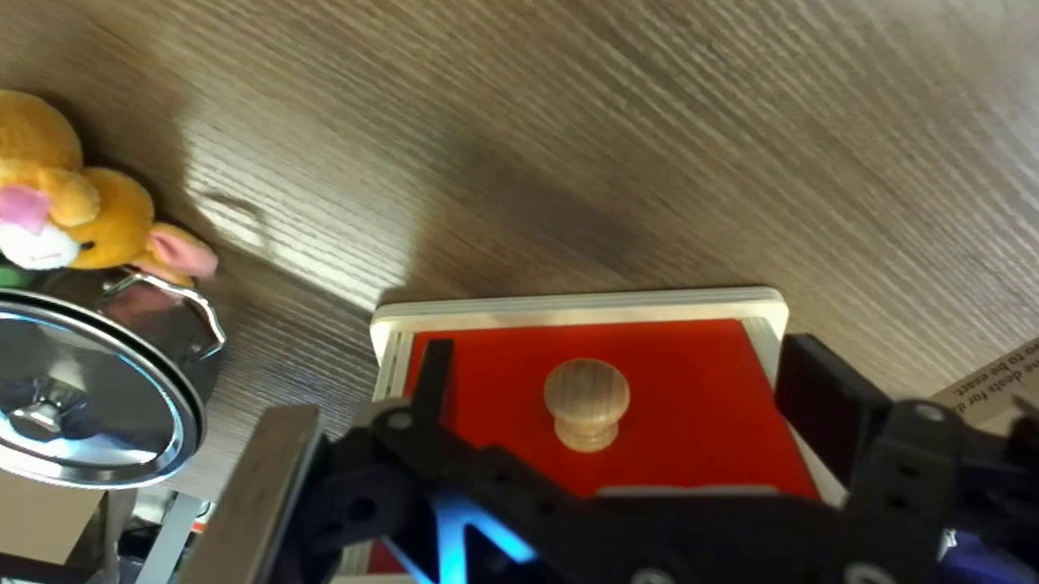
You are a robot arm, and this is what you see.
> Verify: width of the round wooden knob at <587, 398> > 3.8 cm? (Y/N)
N
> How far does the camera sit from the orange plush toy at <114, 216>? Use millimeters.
175 mm
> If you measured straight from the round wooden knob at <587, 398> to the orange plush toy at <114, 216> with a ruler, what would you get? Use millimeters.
147 mm
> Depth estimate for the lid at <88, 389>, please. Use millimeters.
208 mm
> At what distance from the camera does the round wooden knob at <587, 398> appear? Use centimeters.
16.7 cm
